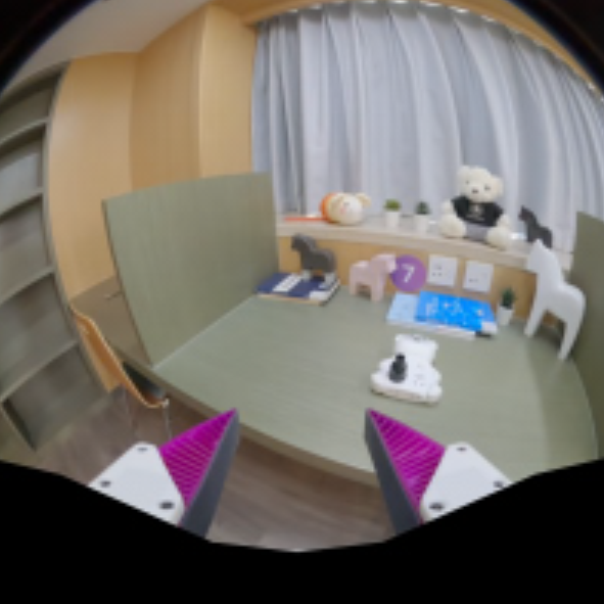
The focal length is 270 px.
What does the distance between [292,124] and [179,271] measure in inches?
38.36

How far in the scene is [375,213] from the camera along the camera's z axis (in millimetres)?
1168

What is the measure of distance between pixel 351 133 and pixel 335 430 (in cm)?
112.5

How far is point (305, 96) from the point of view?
94.5 centimetres

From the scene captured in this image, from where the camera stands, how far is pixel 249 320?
0.72 meters

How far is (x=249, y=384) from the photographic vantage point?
0.50 meters

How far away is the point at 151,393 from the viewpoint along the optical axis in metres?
0.95

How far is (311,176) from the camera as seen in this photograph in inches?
42.60

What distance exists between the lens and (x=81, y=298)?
102.6 cm

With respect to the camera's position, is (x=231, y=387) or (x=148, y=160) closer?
(x=231, y=387)

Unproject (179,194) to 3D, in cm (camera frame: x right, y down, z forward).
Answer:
(-28.1, -25.0, 53.8)

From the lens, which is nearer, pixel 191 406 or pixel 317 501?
pixel 191 406

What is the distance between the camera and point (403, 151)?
3.337ft

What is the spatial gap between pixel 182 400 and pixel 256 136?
1.26m

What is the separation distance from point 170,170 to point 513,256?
144.2 centimetres

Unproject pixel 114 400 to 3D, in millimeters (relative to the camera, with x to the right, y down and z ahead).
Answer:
(-1253, 650, 1378)

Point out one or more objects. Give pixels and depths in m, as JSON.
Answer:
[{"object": "teddy bear", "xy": [479, 194], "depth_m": 0.606}, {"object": "green table", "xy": [323, 381], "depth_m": 0.496}, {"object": "blue book", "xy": [446, 314], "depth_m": 0.634}]

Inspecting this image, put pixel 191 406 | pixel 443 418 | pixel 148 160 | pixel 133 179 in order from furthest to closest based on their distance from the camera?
pixel 133 179 > pixel 148 160 > pixel 191 406 > pixel 443 418
